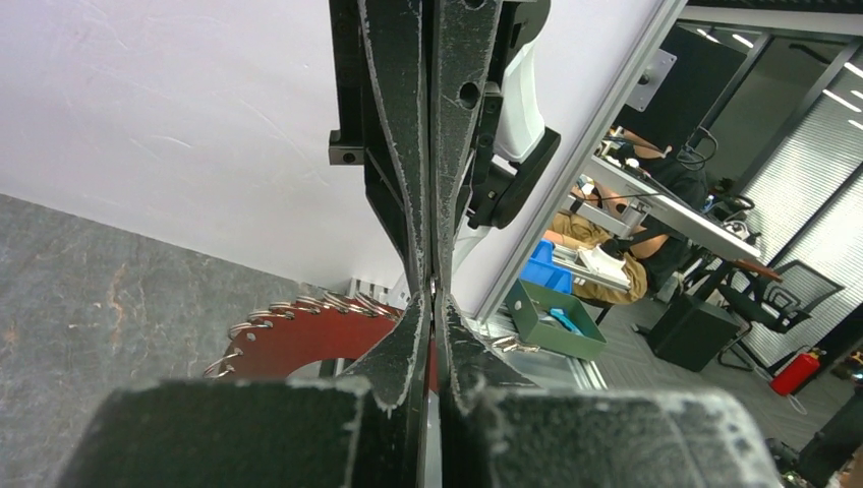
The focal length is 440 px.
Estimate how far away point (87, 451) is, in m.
0.031
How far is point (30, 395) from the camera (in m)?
0.479
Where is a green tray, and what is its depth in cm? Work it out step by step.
Position in the image: (528, 305)
Opposite edges: (508, 306), (603, 335)
Size in the image = √((603 − 508)² + (335 − 306)²) = 99 px
True size ≈ 23.8 cm
Depth = focal length × true size ÷ size in the image = 440 × 23.8 ÷ 99 = 105.8 cm
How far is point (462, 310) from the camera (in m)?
0.965
